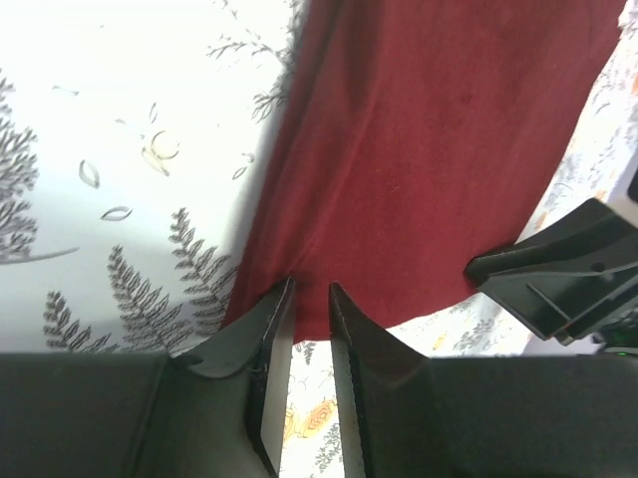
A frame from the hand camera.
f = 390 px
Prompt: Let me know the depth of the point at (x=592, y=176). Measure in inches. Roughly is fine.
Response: It's roughly 19 in from the lens.

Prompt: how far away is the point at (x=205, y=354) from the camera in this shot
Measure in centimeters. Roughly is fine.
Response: The depth is 8 cm.

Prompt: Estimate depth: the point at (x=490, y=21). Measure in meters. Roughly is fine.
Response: About 0.17 m.

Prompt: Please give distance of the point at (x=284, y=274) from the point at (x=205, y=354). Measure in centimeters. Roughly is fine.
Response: Close to 7 cm.

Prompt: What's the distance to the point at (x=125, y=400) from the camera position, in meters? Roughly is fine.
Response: The point at (x=125, y=400) sits about 0.03 m away.

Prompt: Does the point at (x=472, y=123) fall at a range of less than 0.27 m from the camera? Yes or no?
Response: yes

